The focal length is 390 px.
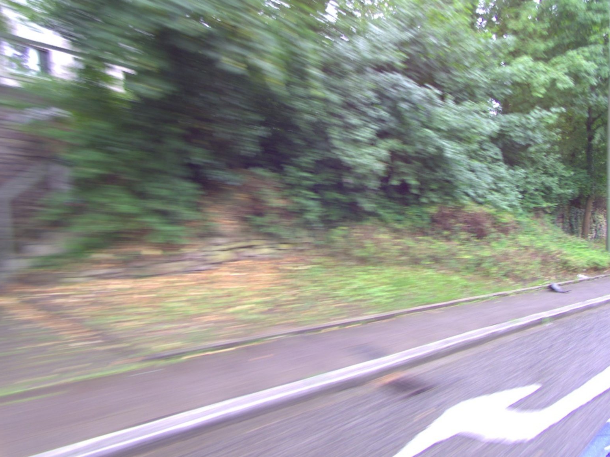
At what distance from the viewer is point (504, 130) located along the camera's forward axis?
1235cm

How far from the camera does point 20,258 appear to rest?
6.22 m

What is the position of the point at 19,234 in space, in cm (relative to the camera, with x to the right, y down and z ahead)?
(-528, 10, 727)

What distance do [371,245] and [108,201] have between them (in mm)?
5594

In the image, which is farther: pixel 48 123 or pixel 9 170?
pixel 9 170

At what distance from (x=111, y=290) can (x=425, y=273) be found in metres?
5.83

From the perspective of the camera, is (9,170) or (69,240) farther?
(9,170)

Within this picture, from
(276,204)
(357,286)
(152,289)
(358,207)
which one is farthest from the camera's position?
(358,207)

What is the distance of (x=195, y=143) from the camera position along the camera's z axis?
21.6ft

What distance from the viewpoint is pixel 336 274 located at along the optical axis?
7485 millimetres

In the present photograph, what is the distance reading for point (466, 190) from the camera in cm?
1102

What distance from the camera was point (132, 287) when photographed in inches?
232

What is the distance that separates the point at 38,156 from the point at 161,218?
3.16 metres

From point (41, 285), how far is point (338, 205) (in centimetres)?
589

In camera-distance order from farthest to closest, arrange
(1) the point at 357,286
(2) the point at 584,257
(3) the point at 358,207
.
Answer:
(2) the point at 584,257 > (3) the point at 358,207 > (1) the point at 357,286

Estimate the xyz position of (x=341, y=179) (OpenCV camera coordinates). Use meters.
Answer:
(0.79, -1.03, 8.42)

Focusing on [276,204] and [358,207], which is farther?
[358,207]

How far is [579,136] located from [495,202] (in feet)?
33.2

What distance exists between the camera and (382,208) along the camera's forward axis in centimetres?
927

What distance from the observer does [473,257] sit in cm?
907

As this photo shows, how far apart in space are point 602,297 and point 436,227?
145 inches

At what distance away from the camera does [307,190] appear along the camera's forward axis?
8014 mm

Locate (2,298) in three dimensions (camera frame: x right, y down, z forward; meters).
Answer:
(-4.40, 0.98, 5.72)
